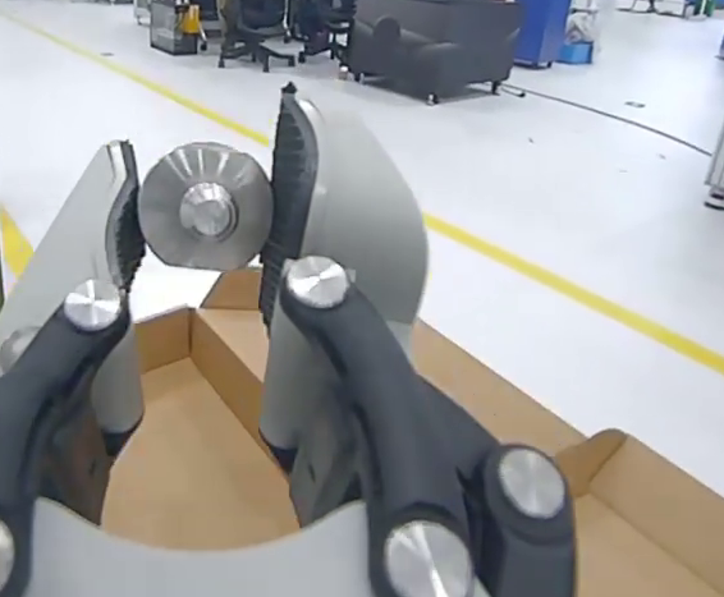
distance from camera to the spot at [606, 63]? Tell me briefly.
Around 4.84m.

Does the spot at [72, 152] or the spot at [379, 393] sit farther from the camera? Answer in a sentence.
The spot at [72, 152], it's more distant.

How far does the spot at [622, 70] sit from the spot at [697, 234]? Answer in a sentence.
My estimate is 2.69m.

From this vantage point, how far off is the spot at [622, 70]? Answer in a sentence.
The depth is 4.65m.

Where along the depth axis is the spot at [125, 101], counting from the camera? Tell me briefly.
Maybe 3.20m.

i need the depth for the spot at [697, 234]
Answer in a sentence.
That's 2.48m.

